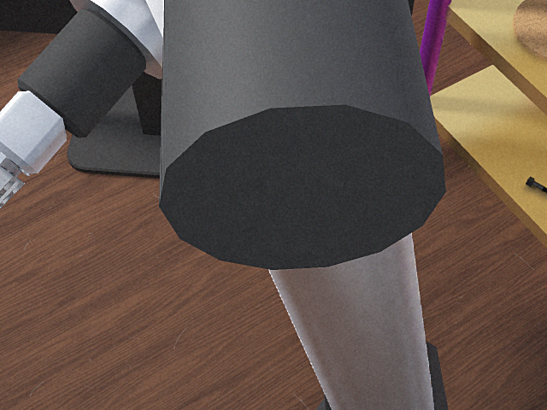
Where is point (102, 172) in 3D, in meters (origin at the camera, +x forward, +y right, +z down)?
(0.894, -0.192, -0.036)

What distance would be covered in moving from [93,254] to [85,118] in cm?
40.1

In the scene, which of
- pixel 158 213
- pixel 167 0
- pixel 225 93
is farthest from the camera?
pixel 158 213

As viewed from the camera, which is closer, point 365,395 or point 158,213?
point 365,395

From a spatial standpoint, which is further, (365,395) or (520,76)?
(520,76)

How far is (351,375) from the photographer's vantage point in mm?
454

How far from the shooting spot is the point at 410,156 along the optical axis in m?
0.257

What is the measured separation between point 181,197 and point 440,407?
0.412m

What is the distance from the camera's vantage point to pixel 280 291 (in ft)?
1.300

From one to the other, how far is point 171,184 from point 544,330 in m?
0.617

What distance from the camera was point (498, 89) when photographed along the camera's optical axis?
0.938 meters

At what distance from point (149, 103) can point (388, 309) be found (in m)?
0.535

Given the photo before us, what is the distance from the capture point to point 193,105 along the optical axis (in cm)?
25.3

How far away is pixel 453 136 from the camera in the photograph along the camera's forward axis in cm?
89.9

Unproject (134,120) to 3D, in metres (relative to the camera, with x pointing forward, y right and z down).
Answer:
(0.929, -0.162, -0.099)

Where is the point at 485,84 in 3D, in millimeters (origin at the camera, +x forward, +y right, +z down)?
(942, 251, -142)

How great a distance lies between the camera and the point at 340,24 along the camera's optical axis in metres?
0.254

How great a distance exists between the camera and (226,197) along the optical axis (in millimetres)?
270

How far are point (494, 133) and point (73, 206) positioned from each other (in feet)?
1.565

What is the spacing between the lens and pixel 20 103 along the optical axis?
432 millimetres

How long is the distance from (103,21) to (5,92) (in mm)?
563

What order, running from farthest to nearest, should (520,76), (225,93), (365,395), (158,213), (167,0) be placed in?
(158,213) → (520,76) → (365,395) → (167,0) → (225,93)

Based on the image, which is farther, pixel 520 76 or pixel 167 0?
pixel 520 76
